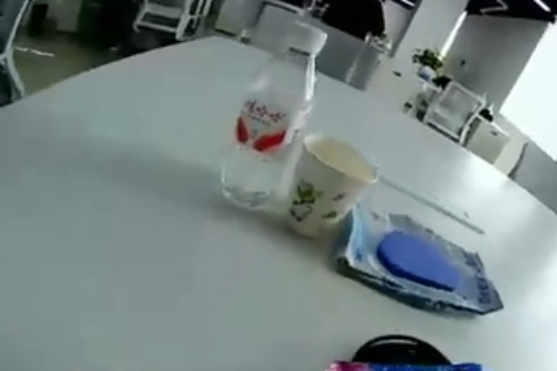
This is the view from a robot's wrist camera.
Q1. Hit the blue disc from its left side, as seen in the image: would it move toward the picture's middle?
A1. no

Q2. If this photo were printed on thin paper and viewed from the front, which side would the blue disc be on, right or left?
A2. right

